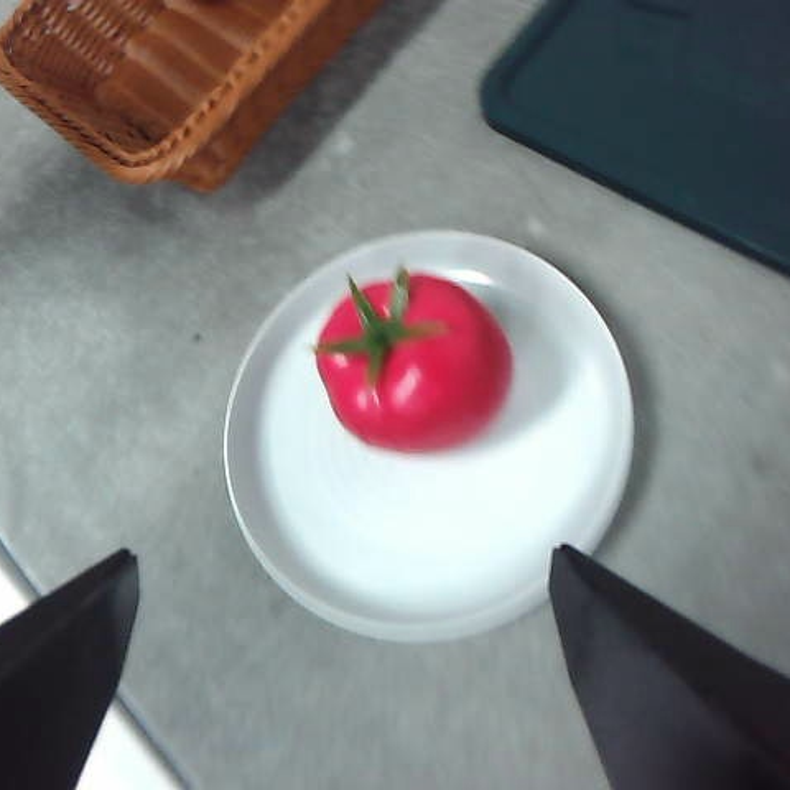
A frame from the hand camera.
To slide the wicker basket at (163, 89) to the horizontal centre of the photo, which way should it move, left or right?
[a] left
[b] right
[b] right
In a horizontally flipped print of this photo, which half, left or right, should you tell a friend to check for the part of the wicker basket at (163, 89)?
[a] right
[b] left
[a] right
